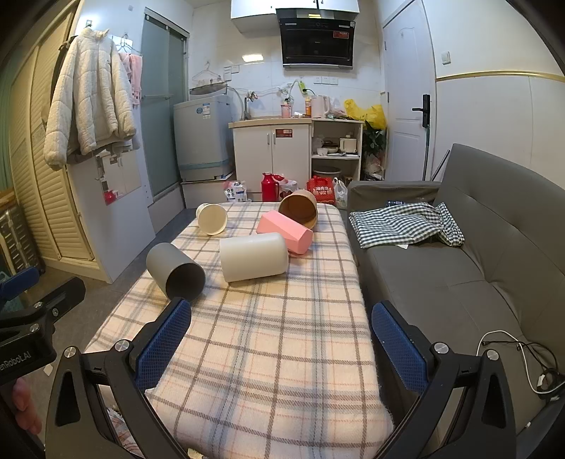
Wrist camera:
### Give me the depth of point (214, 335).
0.257 meters

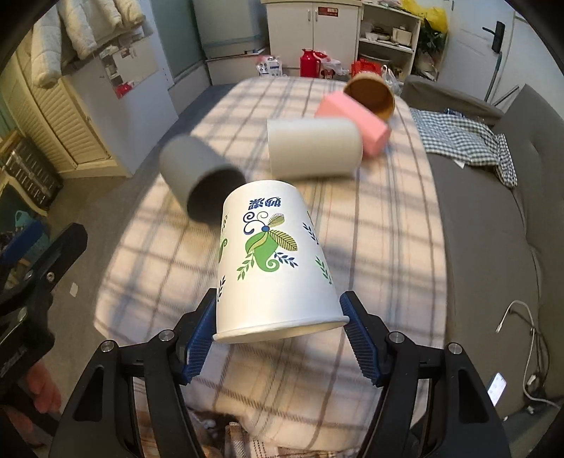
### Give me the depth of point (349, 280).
0.198 meters

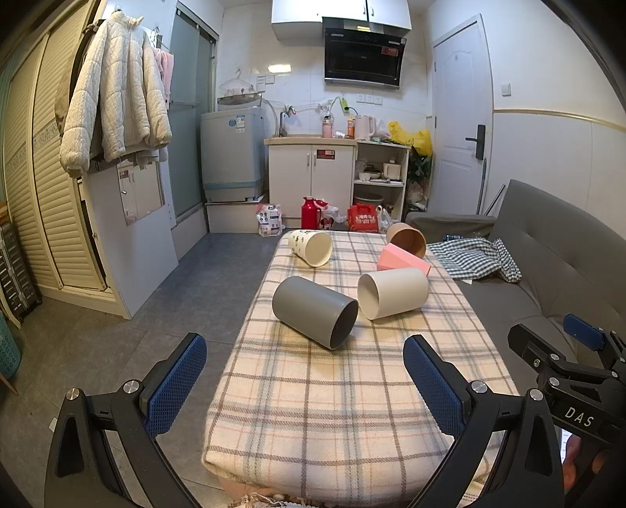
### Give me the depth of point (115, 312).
1.034 meters

